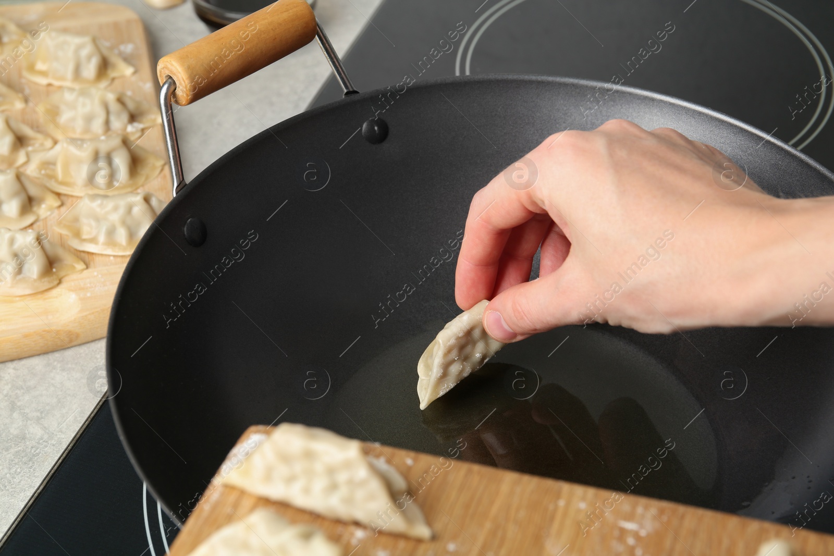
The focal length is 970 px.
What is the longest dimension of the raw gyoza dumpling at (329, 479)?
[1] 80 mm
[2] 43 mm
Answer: [1]
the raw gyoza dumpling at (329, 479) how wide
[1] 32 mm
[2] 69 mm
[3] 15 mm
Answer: [1]
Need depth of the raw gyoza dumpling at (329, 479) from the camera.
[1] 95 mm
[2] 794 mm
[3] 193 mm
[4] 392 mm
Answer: [4]
